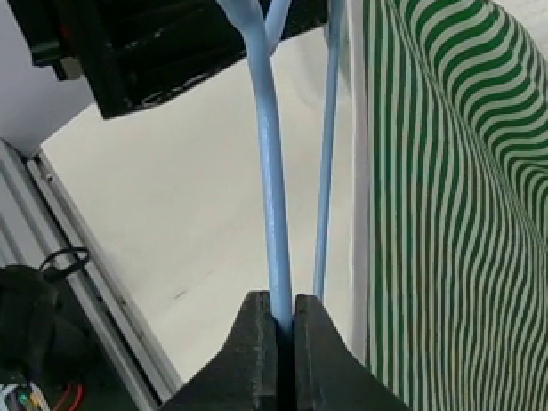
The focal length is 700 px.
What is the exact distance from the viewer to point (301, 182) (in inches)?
26.61

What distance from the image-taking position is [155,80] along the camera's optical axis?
0.233m

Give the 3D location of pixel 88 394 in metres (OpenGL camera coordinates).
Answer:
(-0.171, -0.174, -0.643)

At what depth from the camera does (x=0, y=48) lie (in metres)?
0.763

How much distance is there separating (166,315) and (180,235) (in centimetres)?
8.2

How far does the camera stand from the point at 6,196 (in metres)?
0.789

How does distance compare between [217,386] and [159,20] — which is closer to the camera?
[217,386]

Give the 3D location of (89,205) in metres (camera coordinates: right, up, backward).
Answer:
(-0.196, 0.000, -0.749)

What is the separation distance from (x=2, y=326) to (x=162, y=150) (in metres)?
0.273

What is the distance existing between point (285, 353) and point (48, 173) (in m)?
0.750

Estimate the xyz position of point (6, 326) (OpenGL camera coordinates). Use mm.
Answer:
(-208, -94, -546)

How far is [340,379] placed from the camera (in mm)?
93

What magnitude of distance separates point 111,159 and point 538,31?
0.456 meters

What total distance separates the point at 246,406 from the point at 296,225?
0.573 m

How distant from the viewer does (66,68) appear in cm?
23.2

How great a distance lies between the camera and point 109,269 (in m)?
0.705

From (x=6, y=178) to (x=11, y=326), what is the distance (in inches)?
11.72

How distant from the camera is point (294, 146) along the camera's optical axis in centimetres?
69.7

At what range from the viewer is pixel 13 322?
1.804 feet
